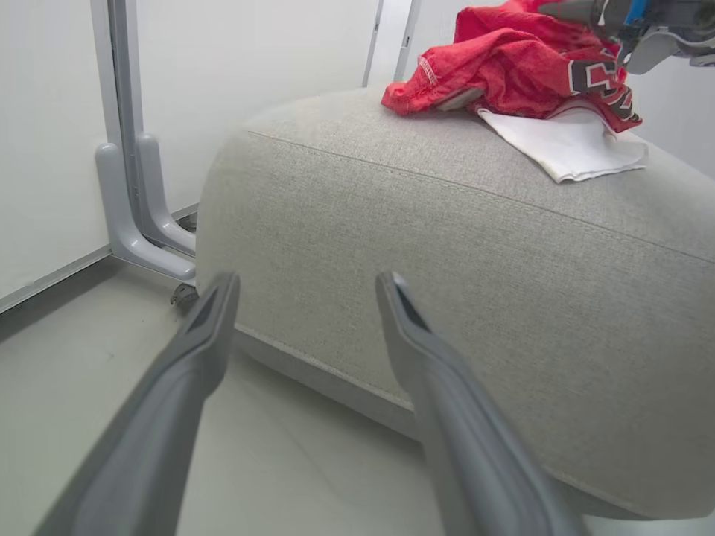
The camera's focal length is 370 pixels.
[request] Is it the case that point 232,20 is closer to the camera than point 275,271?
[reply] No
[request] Of point 307,122 and point 25,333, which lies nearer to the camera?
[reply] Point 307,122
[request] Can you tell me which is farther away, point 16,261 or point 578,281?
[reply] Point 16,261
[request] At what distance from the camera does point 1,452 appear, in cm?
[reply] 34.8 cm
